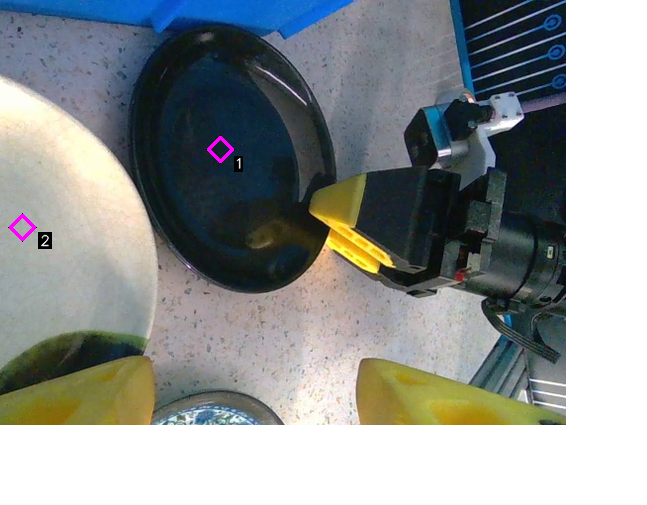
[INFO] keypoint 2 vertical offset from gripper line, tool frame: Up: 0.3 in
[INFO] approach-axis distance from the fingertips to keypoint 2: 2.7 in
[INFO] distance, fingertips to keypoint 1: 6.0 in
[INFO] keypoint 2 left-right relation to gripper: Left
